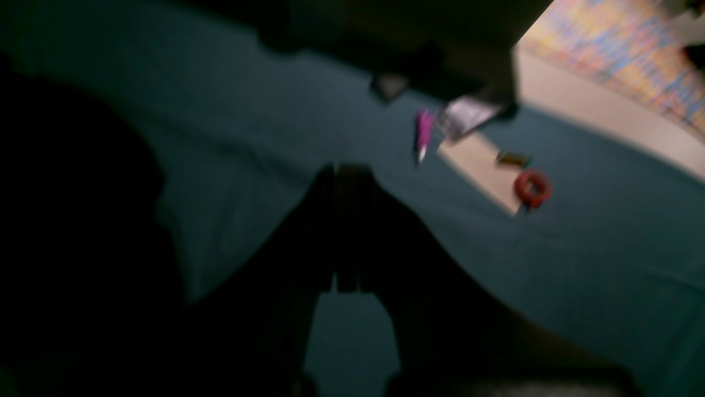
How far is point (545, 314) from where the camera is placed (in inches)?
14.31

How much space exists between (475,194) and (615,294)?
23.4 centimetres

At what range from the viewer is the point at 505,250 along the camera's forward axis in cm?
38.1

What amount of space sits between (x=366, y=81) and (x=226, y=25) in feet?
0.652

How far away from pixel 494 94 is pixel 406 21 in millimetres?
188

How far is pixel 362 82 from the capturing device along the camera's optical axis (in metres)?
0.425

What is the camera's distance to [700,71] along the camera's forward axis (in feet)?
2.314

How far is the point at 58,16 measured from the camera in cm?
33.0

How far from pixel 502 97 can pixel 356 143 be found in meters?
0.272

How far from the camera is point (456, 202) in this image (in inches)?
15.31

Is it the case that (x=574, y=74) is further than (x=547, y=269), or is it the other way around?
(x=574, y=74)

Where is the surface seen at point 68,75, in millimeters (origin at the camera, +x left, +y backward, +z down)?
(299, -312, -129)

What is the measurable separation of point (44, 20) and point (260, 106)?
0.246 meters

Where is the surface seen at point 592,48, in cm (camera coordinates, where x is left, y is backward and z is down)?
(-49.7, -62.0, -31.1)

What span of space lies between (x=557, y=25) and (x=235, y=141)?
2.255 ft

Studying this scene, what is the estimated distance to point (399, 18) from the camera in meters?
0.497

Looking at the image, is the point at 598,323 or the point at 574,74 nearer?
the point at 598,323

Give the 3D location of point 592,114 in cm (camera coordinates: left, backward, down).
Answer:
(-42.8, -53.7, -15.0)

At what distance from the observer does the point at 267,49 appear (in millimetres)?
400

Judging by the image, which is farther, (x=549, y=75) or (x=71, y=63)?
(x=549, y=75)

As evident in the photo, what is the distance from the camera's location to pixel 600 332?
14.82 inches
